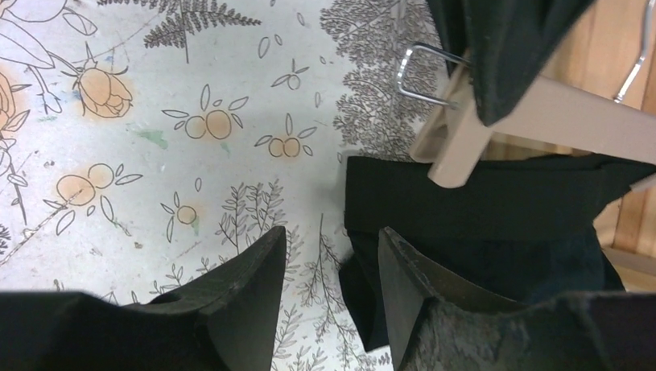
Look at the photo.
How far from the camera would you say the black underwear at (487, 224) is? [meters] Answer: approx. 0.181 m
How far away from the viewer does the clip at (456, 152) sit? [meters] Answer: approx. 0.147 m
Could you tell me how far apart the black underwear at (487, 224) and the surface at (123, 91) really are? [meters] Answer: approx. 0.179 m
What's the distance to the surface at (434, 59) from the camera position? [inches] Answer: approx. 8.3 in
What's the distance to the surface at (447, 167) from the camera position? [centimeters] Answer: approx. 14.9 cm
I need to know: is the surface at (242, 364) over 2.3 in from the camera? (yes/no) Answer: yes
